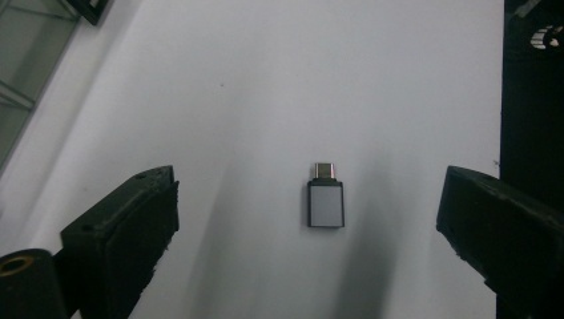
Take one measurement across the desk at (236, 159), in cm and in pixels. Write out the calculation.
True size ≈ 21.5 cm
Edges: (13, 159), (496, 159)
Apparent size = 496 − 13 = 483 px
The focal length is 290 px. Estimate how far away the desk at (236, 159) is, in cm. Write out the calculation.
Depth = focal length × true size ÷ apparent size = 290 × 21.5 ÷ 483 = 12.9 cm
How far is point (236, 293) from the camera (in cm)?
11.3
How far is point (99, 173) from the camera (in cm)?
12.4
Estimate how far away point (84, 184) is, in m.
0.122
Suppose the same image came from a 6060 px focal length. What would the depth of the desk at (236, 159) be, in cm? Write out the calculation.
Depth = focal length × true size ÷ apparent size = 6060 × 21.5 ÷ 483 = 269.8 cm
